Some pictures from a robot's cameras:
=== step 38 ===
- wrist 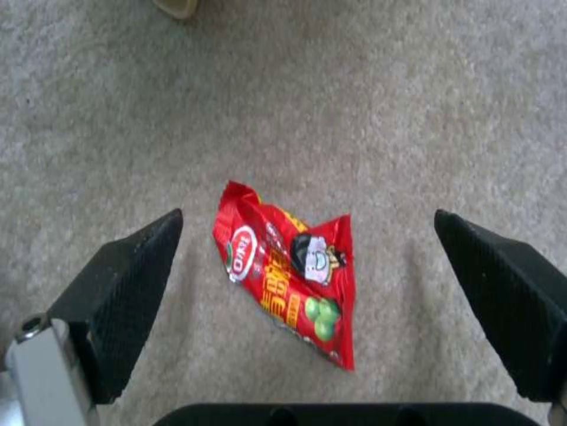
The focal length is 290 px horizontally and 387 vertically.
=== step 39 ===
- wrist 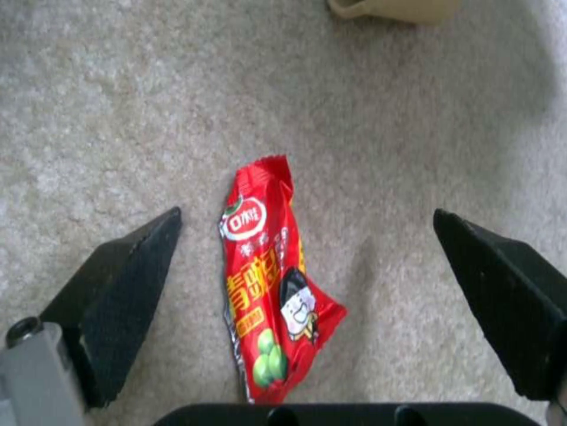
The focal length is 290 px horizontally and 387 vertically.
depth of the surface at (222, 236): 121 millimeters
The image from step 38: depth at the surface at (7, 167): 147 millimeters
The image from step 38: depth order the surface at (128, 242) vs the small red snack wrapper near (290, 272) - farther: the small red snack wrapper near (290, 272)
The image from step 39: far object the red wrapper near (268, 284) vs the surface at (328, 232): the surface at (328, 232)
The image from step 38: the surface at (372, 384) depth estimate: 132 millimeters
